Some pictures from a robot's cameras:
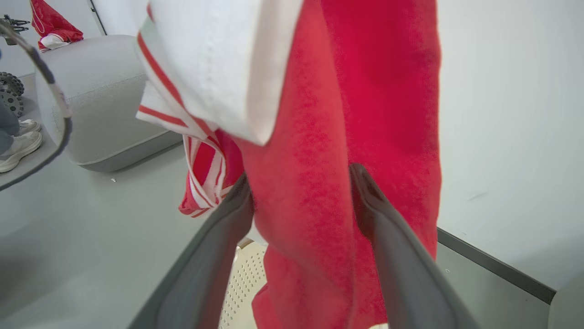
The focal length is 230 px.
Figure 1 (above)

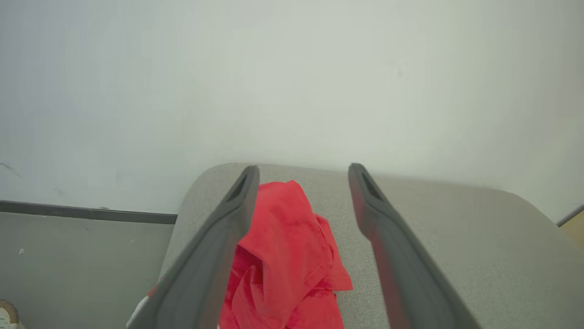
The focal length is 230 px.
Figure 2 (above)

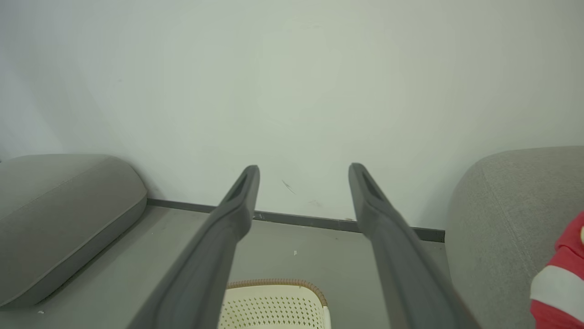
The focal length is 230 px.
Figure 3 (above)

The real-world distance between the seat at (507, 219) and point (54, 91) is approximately 147.6 cm.
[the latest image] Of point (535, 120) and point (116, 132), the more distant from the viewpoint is point (116, 132).
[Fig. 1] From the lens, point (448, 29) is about 35.7 cm away.
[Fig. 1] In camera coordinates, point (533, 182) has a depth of 35.9 cm.
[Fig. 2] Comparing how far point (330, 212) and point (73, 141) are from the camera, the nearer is point (330, 212).
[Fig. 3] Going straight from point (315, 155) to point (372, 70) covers 25.1 cm.
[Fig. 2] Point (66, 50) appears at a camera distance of 35.2 cm.
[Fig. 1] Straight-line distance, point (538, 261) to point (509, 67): 36.7 cm.
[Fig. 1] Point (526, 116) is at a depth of 33.2 cm.
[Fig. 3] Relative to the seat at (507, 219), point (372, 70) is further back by 16.5 cm.
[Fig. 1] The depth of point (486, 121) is 37.5 cm.
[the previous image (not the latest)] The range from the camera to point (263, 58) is 38.3 cm.
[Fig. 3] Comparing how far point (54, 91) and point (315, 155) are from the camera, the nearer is point (315, 155).
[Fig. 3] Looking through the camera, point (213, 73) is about 58.7 cm away.
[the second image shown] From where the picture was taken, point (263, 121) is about 46.2 cm away.
